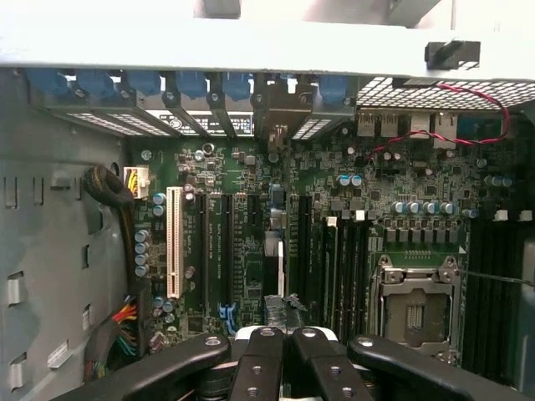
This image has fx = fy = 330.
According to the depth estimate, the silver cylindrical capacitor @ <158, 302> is 25.9 cm from the camera.
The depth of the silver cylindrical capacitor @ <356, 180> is 25.8 cm.
